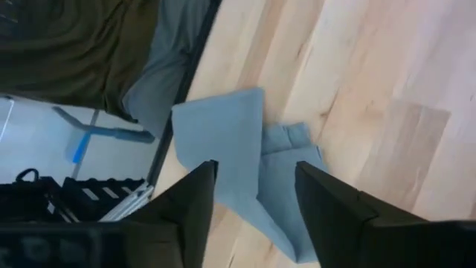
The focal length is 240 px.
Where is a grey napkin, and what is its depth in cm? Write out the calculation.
Position in the image: (220, 135)
Edges: (226, 205), (291, 126)
Span in pixels = √((291 - 226)² + (205 - 126)²) = 102 px
Actual span ≈ 11.1 cm
Depth = focal length × actual span / span in pixels = 240 × 11.1 / 102 = 26.1 cm
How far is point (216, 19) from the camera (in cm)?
35.2
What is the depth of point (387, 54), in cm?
23.0
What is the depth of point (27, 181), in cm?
47.2
